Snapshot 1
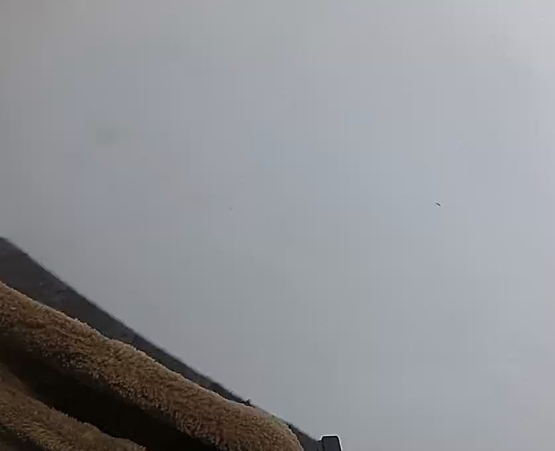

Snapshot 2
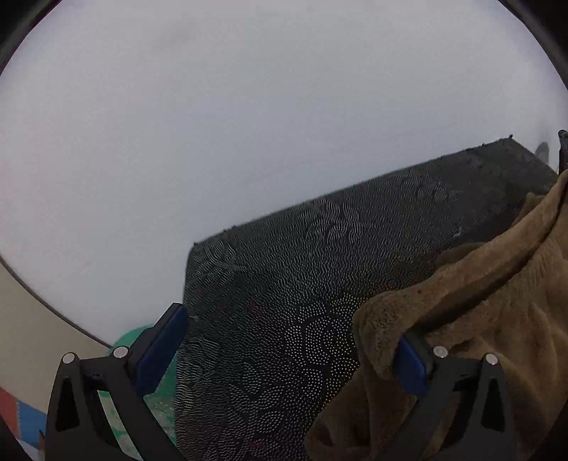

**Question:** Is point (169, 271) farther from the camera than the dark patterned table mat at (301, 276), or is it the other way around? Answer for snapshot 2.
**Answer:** Point (169, 271).

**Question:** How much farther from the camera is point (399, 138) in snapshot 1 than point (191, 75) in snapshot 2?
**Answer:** 38.1 centimeters.

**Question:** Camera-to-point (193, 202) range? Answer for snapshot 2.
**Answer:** 28.6 centimeters.

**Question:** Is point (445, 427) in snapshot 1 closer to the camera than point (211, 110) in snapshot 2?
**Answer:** No.

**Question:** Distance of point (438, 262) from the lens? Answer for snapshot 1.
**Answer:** 53.2 centimeters.

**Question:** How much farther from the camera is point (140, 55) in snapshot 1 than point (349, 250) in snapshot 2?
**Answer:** 43.8 centimeters.

